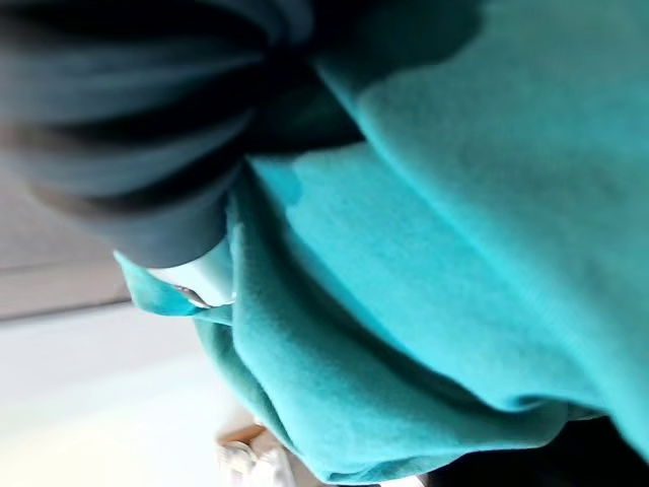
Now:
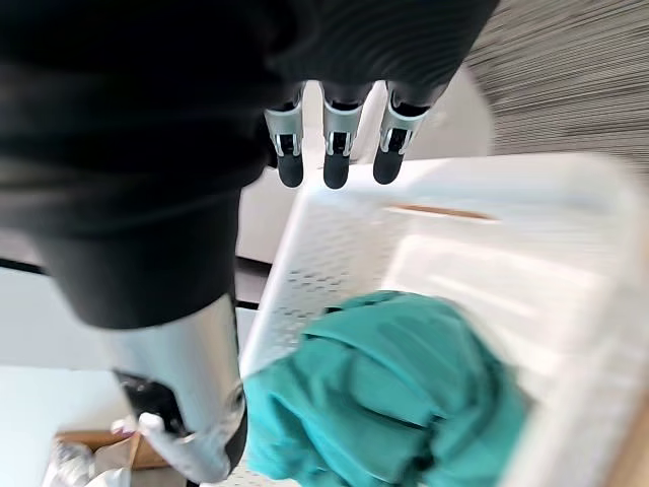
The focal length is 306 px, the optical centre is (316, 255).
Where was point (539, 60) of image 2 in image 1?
out of view
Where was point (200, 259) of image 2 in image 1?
moved
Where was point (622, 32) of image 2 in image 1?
out of view
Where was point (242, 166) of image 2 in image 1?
on the gripper
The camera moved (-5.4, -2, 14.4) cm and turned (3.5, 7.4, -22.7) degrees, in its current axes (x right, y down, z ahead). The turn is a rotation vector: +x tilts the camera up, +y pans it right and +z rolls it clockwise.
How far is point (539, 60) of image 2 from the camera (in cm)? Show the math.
In image 1: out of view, so can't triangulate
Estimated depth: about 84.2 cm
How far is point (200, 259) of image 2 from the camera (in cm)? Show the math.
In image 1: it moved, so can't triangulate
Estimated depth: about 6.8 cm
